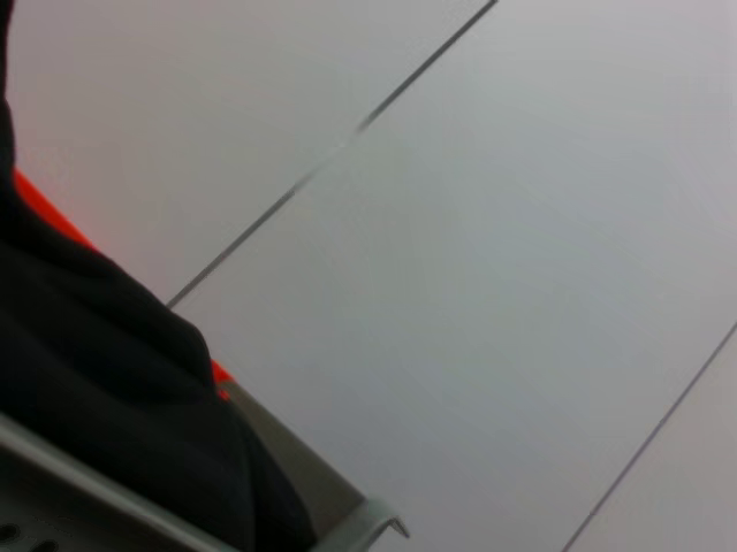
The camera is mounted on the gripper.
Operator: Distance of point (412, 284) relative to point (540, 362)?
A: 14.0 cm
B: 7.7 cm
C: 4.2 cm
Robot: A
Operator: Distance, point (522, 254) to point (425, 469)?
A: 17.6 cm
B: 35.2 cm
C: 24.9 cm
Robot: A
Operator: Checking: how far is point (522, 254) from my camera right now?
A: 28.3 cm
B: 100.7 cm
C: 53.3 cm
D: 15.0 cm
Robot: C
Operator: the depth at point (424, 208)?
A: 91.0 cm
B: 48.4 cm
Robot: B
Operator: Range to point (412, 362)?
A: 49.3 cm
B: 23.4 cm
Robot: A
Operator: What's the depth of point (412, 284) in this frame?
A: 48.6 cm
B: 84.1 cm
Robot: A
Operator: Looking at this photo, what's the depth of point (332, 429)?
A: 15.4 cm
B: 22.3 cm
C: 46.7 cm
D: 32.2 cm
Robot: C
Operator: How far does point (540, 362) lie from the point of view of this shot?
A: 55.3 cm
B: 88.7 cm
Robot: A
